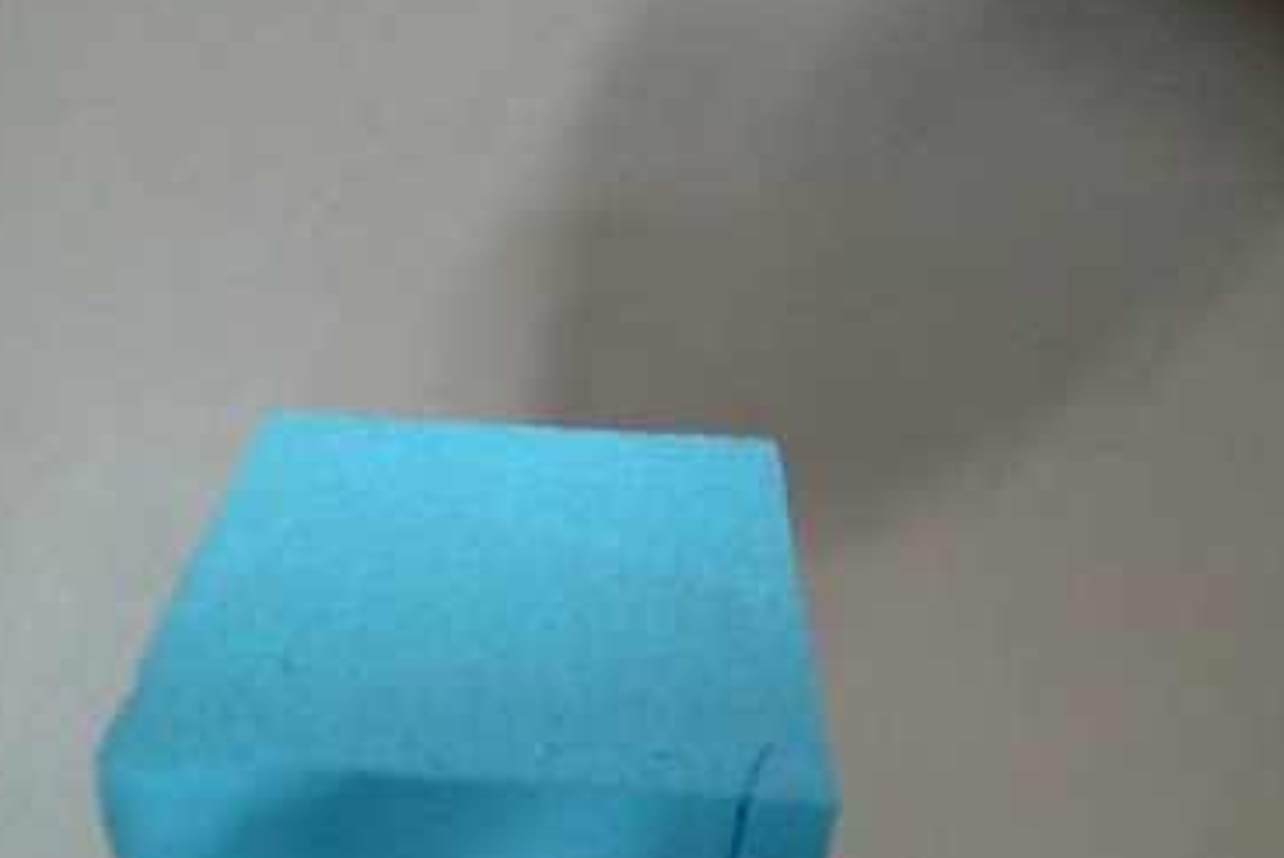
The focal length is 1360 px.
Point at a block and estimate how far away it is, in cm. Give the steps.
Pixel: (467, 779)
Edges: (107, 810), (823, 852)
Span in pixels = sqrt((823 - 107)^2 + (852 - 810)^2) = 717 px
Actual span ≈ 5.7 cm
Distance from the camera = focal length * actual span / span in pixels = 1360 * 5.7 / 717 = 10.8 cm
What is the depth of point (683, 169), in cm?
21.6
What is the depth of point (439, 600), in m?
0.12
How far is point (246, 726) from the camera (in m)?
0.11
